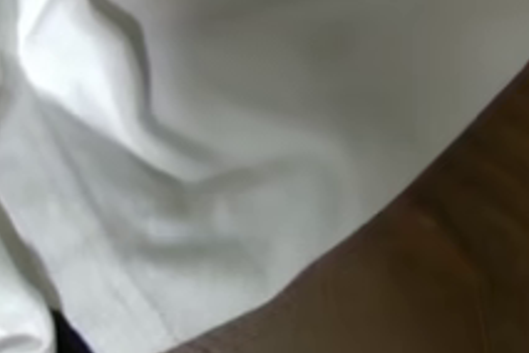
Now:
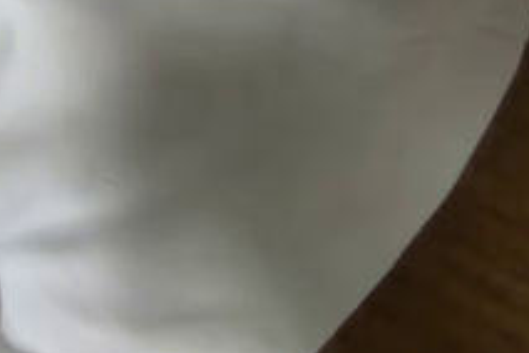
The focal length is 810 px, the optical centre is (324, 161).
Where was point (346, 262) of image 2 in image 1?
[479, 62]
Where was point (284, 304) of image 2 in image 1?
[417, 100]
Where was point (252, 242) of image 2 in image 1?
[389, 38]
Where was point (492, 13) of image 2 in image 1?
out of view
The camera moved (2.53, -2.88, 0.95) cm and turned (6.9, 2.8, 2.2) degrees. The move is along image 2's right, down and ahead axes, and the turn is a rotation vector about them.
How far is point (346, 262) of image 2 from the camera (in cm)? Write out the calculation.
In image 1: (479, 62)
Lens distortion: small
Corrected for the turn = (479, 62) rotated by (-6.9, -2.8, -2.2) degrees = (435, 155)
Shift in y = 155 - 262 = -107 px
Pixels from centre = 155 - 161 = -6 px
Depth = (focal length * move down - pixels from centre * move ahead) / shift = (810 * (-2.88) - (-6) * 0.95) / (-107) = (-2332.8 - (-5.7)) / (-107) = -2327.1 / (-107) = 21.7 cm
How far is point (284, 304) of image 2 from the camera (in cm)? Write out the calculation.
In image 1: (417, 100)
Lens distortion: small
Corrected for the turn = (417, 100) rotated by (-6.9, -2.8, -2.2) degrees = (376, 195)
Shift in y = 195 - 304 = -109 px
Pixels from centre = 195 - 161 = 34 px
Depth = (focal length * move down - pixels from centre * move ahead) / shift = (810 * (-2.88) - 34 * 0.95) / (-109) = (-2332.8 - 32.3) / (-109) = -2365.1 / (-109) = 21.7 cm
